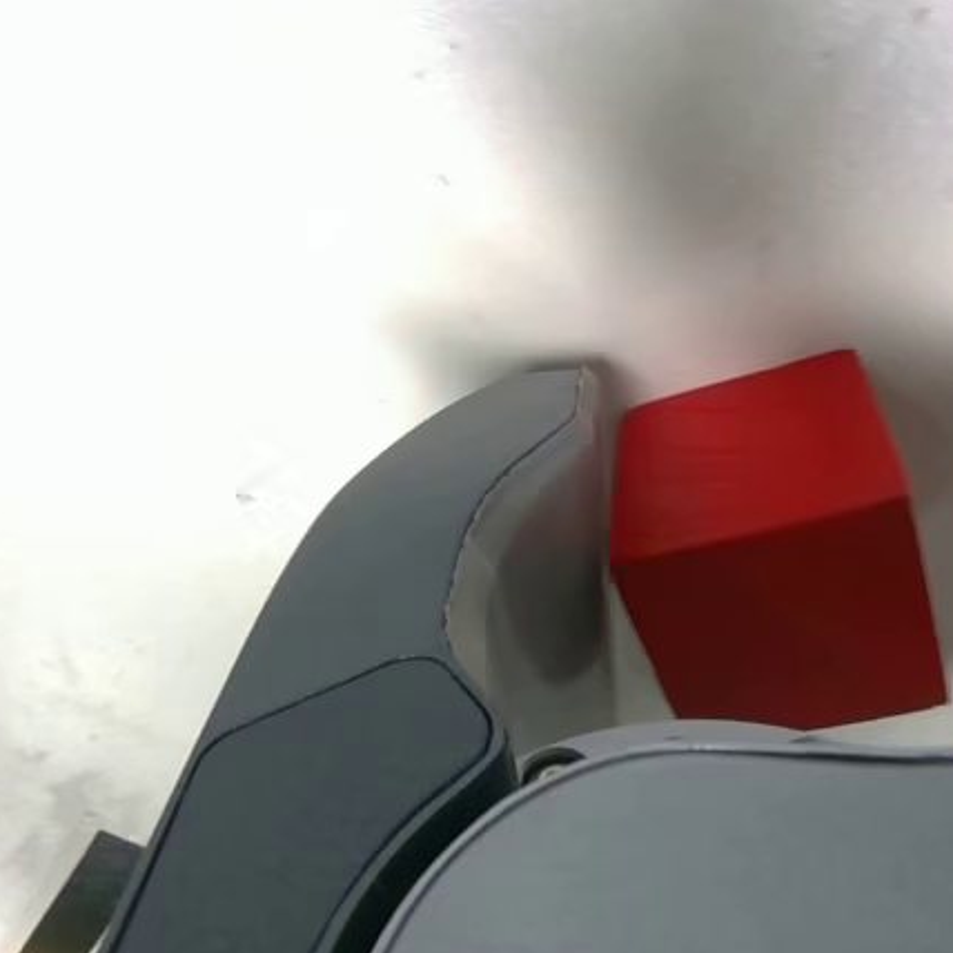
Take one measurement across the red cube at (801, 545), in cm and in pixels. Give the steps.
Physical size ≈ 3.8 cm
Opposite edges: (614, 581), (913, 524)
Apparent size = √((913 − 614)² + (581 − 524)²) = 304 px
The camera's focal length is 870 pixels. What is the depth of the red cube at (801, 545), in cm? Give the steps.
Distance = focal length × physical size ÷ apparent size = 870 × 3.8 ÷ 304 = 10.9 cm
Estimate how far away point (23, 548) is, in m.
0.18
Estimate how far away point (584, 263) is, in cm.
13.5
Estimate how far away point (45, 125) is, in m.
0.13
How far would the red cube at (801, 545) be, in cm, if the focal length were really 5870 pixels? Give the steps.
Distance = focal length × physical size ÷ apparent size = 5870 × 3.8 ÷ 304 = 73.4 cm
